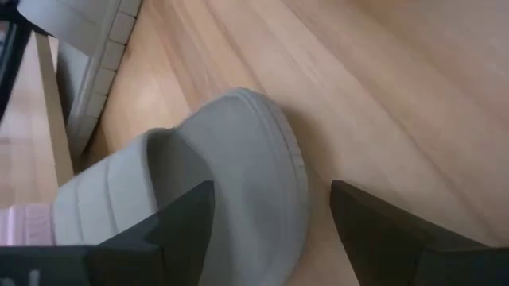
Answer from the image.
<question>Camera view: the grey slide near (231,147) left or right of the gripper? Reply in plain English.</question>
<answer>To grasp the grey slide near (231,147), the jaws have to slide left.</answer>
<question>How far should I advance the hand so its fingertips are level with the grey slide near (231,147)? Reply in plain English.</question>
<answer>Counting only the direction the gripper points, the grey slide near (231,147) is ahead of the jaw tips by 16 mm.</answer>
